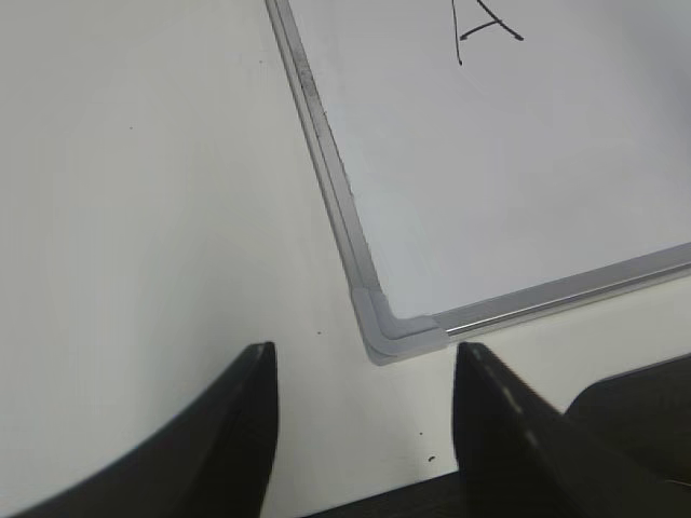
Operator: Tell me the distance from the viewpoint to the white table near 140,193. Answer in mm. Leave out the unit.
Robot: 391
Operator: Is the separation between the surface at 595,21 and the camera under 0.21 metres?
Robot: no
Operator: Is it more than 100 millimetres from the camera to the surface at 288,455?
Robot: yes
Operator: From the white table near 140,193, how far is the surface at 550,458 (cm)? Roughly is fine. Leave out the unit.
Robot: 37
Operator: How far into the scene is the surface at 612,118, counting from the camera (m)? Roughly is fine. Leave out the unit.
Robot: 0.38
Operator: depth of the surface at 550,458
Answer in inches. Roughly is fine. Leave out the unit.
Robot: 3
